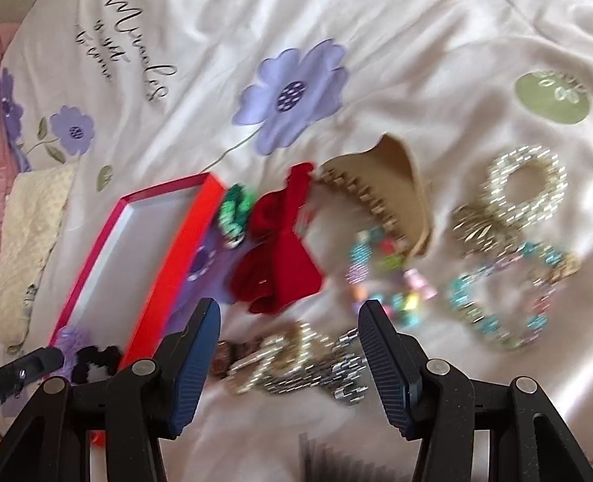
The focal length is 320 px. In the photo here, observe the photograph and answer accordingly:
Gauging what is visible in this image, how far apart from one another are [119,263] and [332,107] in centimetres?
32.5

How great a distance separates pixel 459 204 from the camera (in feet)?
0.607

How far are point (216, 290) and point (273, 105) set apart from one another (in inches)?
9.48

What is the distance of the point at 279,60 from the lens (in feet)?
1.239

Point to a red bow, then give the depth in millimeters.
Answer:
[278, 260], 210 millimeters

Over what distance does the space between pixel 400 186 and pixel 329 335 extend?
102 mm

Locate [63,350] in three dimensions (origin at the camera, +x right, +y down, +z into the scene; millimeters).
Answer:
(-265, 131, 282)

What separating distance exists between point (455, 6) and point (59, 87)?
28.70 inches

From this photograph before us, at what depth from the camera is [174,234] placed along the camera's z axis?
0.336 metres

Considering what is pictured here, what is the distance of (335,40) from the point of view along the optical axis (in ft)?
1.106

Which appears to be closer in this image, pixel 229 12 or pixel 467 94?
pixel 467 94

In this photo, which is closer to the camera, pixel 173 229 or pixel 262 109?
pixel 173 229

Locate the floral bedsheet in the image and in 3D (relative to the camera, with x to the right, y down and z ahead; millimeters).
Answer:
(382, 20), at (107, -263, 310)

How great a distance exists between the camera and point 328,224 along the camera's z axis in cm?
24.0

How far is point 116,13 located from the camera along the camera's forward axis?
14.92 inches

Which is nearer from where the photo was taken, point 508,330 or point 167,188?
point 508,330

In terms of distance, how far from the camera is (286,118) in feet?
1.170

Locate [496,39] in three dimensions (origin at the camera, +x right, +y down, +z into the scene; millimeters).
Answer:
(196, -188, 218)

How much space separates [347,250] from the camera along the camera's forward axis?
0.214m
